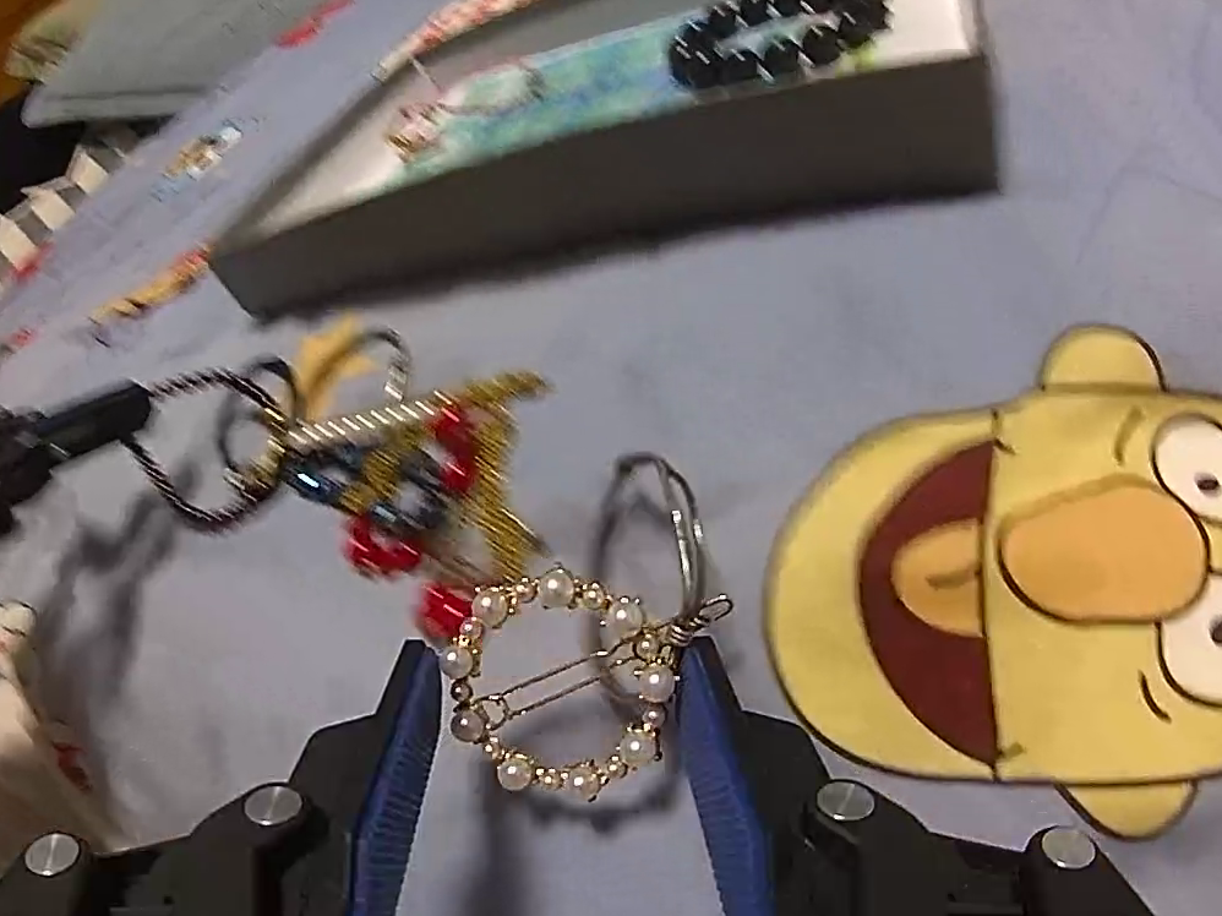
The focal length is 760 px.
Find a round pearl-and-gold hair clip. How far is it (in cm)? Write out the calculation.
Location: (638, 652)
Endpoints: (557, 791), (594, 580)
Span in the image = sqrt((594 - 557)^2 + (791 - 580)^2) = 214 px
Physical span ≈ 3.8 cm
Distance from the camera = focal length * physical span / span in the image = 760 * 3.8 / 214 = 13.5 cm
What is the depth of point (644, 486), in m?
0.156
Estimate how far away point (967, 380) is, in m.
0.124
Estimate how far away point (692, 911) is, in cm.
10.8
